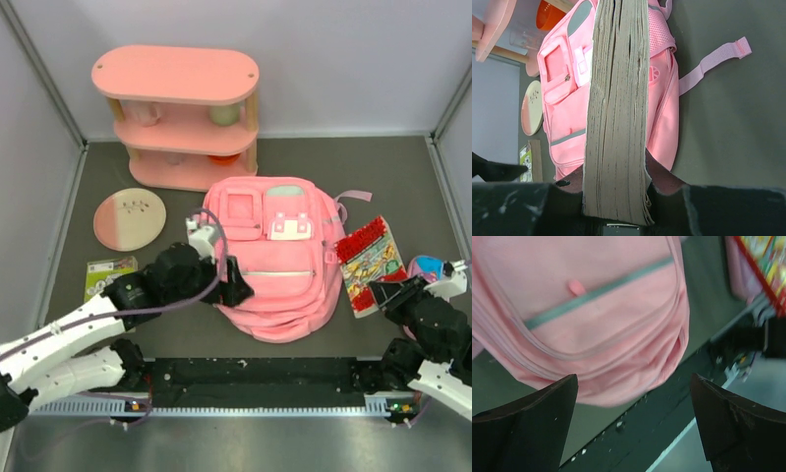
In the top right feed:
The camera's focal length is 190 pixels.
- Please tell me the depth of the bag strap at (712, 61) as seen from the camera. Don't use digits.
- twenty-nine centimetres
- please estimate depth for point (538, 76)
Don't use digits.
- seventy-six centimetres
- Say how far point (507, 139) is from the bag strap at (712, 61). Don't use digits.
- eighty-eight centimetres
- Please tell me the depth of point (495, 25) as seen from the camera. Don't use digits.
- forty-eight centimetres
- Is point (570, 13) nearer to the point the photo was taken from than point (507, 139)? Reply YES or NO.
- YES
